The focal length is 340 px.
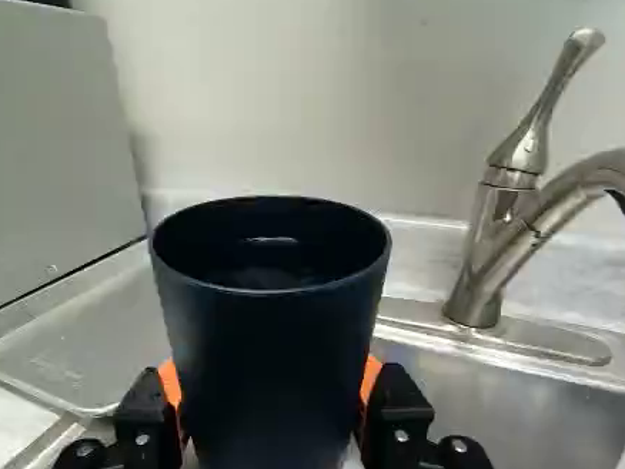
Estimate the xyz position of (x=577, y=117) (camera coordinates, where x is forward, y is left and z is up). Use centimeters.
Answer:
(41.3, -27.4, 11.8)

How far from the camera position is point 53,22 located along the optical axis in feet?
1.24

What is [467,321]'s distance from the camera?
1.227 ft

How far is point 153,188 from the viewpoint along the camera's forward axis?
1.901 ft

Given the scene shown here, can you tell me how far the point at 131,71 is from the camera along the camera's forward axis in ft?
1.75

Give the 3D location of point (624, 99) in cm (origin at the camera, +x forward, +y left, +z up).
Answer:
(39.8, -30.8, 13.1)

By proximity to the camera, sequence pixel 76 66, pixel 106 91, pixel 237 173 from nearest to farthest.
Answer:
pixel 76 66, pixel 106 91, pixel 237 173

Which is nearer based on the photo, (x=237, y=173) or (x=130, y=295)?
(x=130, y=295)

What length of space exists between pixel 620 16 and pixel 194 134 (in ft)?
1.63

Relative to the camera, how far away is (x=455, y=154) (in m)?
0.45

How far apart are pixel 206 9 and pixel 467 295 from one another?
477mm

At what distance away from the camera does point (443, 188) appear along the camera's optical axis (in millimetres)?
468

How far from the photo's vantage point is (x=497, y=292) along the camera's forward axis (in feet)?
1.16

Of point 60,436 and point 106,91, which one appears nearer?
point 60,436

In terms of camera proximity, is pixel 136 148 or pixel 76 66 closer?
pixel 76 66

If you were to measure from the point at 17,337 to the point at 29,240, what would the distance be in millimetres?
112

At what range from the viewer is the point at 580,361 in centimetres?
35.3

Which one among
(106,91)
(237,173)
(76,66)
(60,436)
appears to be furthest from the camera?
(237,173)

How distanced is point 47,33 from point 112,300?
0.31m

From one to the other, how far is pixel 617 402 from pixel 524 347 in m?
0.09

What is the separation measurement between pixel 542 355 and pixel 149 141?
610 mm

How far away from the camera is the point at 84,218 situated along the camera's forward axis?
431 mm

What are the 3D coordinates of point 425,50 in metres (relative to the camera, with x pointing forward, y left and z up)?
(0.430, -0.121, 0.199)
